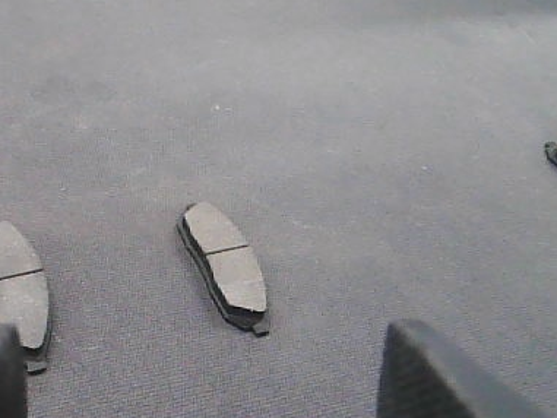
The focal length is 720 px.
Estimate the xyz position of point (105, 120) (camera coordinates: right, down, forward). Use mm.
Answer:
(-140, -72, 571)

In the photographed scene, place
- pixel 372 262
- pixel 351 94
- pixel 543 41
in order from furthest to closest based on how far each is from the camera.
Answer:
pixel 543 41 → pixel 351 94 → pixel 372 262

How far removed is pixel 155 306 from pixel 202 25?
0.382 metres

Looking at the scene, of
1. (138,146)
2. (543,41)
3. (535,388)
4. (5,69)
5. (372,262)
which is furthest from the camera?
(543,41)

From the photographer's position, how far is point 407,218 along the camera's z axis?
0.558 meters

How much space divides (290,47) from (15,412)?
2.137 ft

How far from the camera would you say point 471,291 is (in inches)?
20.17

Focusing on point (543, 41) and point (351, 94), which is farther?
point (543, 41)

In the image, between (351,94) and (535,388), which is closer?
(535,388)

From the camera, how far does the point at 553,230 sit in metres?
0.585

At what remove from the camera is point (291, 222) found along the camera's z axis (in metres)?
0.525

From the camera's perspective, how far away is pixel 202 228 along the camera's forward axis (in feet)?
1.582

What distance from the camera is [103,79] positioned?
61.6cm

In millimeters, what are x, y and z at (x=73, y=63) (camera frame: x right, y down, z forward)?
(-182, -130, 625)

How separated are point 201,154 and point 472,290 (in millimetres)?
223

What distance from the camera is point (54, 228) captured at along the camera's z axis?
46.9cm

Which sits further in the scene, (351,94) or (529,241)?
(351,94)

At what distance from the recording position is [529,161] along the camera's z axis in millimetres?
655

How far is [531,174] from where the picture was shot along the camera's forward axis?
0.638 meters

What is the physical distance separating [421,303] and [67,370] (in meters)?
0.235

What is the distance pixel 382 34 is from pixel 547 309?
1.264ft

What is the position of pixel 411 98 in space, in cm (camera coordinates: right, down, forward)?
(12.5, -10.5, 69.9)

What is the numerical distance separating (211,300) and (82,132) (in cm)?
19.0
